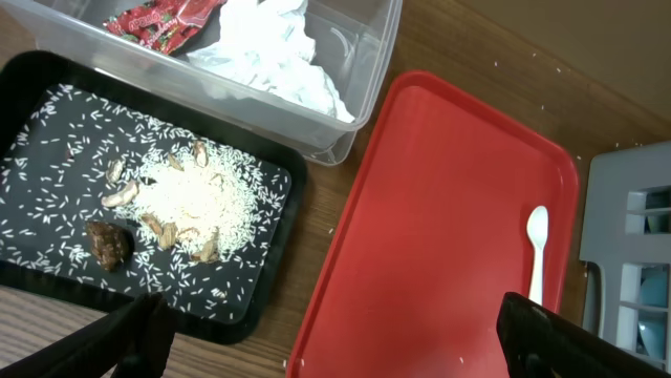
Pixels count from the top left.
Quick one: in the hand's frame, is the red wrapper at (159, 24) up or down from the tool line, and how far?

Up 7.2 centimetres

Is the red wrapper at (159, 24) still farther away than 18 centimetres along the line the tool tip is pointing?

Yes

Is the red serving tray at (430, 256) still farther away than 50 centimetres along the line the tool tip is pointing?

No

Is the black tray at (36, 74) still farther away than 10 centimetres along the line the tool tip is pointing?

Yes

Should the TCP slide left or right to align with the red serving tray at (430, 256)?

Right

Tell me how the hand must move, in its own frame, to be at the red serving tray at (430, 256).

Right 11.0 centimetres; down 17.2 centimetres; forward 25.2 centimetres

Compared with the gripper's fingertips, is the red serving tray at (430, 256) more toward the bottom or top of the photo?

Top

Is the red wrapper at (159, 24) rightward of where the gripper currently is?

No

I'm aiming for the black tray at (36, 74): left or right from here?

Left

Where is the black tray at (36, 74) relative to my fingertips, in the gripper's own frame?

Left 27.2 centimetres; up 3.2 centimetres; forward 24.9 centimetres

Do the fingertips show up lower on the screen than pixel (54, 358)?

No

